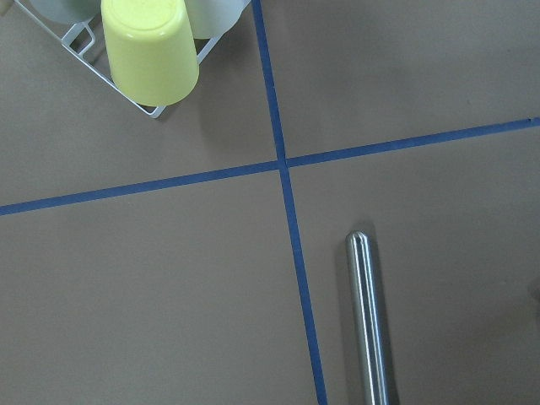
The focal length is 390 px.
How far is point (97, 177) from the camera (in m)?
0.422
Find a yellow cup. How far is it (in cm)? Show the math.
Position in the image: (148, 37)
Edge pixels: (108, 56), (194, 44)
Apparent size = √((194 - 108)² + (56 - 44)²) = 87 px
Physical size ≈ 6.5 cm
Depth = focal length · physical size / apparent size = 390 · 6.5 / 87 = 29.1 cm
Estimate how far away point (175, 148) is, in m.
0.421
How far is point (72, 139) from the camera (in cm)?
42.5
